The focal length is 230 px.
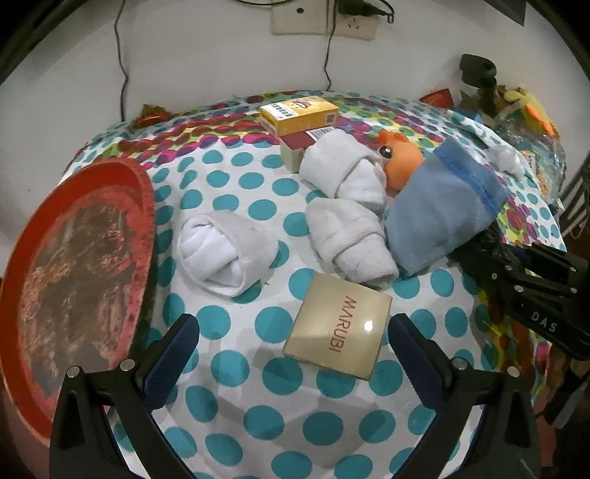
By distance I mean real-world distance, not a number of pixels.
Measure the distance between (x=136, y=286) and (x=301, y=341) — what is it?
10.3 cm

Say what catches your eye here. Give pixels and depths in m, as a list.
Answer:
- MARUBI box (339,325): 0.099 m

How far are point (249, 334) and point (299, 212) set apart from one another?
0.348 feet

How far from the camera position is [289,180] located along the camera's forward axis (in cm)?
20.9

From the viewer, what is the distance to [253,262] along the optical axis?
13.3 centimetres

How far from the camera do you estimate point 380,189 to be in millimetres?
163

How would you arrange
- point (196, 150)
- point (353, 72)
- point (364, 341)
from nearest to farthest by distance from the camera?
point (364, 341), point (196, 150), point (353, 72)

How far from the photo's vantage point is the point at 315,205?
0.505 ft

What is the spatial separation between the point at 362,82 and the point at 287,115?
0.23m

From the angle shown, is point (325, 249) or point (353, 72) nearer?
point (325, 249)

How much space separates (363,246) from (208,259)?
0.306 ft

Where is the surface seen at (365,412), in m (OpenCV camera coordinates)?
(0.045, 0.102, 0.111)

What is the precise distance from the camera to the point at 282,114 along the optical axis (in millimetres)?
225

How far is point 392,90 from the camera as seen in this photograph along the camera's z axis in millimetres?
333

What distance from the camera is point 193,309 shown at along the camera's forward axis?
14.5cm

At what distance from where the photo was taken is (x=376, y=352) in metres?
0.09

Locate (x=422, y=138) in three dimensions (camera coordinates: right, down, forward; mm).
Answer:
(187, -163, 264)

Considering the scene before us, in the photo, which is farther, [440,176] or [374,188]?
[374,188]
